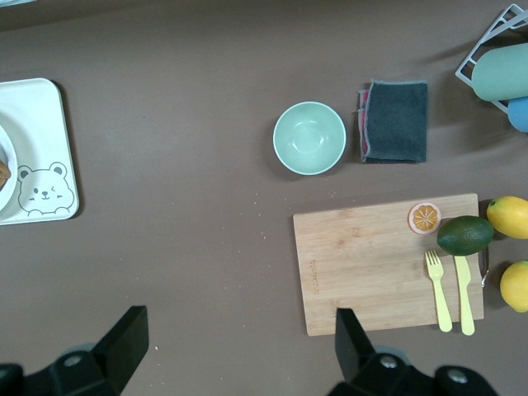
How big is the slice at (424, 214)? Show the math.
Physical span ≈ 5.8 cm
Edges: (424, 202), (424, 234)
Span in the image = 234 − 202 = 32 px
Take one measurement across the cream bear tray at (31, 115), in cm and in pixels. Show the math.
Physical span ≈ 27.1 cm
Edges: (28, 79), (40, 221)
Span in the image = √((40 − 28)² + (221 − 79)²) = 143 px
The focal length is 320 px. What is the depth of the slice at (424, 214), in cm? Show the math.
Distance = focal length × physical span / span in the image = 320 × 5.8 / 32 = 58.0 cm
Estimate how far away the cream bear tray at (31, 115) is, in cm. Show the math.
Distance = focal length × physical span / span in the image = 320 × 27.1 / 143 = 60.6 cm
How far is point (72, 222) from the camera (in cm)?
62.6
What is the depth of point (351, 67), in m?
0.561
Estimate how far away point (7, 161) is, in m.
0.617
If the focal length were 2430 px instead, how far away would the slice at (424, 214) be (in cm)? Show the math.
Distance = focal length × physical span / span in the image = 2430 × 5.8 / 32 = 440.4 cm
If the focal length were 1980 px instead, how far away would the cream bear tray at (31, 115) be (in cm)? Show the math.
Distance = focal length × physical span / span in the image = 1980 × 27.1 / 143 = 375.2 cm
